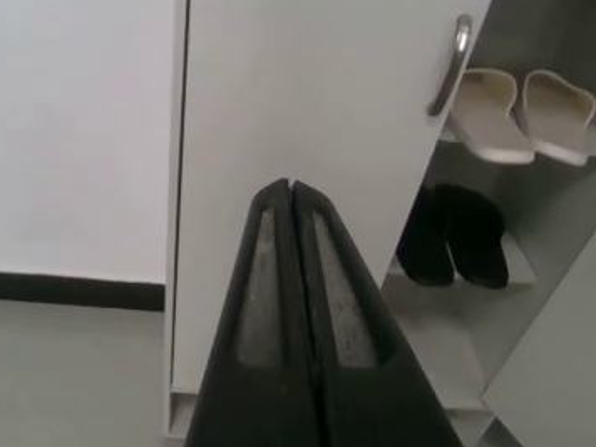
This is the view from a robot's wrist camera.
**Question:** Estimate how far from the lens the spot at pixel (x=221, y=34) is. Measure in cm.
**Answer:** 40.6 centimetres

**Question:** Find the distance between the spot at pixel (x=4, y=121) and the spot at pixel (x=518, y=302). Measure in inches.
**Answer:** 29.2 inches

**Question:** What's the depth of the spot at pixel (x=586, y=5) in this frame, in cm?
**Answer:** 68.4 centimetres

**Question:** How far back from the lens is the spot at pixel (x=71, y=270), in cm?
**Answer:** 88.7 centimetres

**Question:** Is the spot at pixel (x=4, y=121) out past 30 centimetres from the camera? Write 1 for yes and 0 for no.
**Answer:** 1

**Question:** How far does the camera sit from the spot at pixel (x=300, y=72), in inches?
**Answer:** 17.2 inches

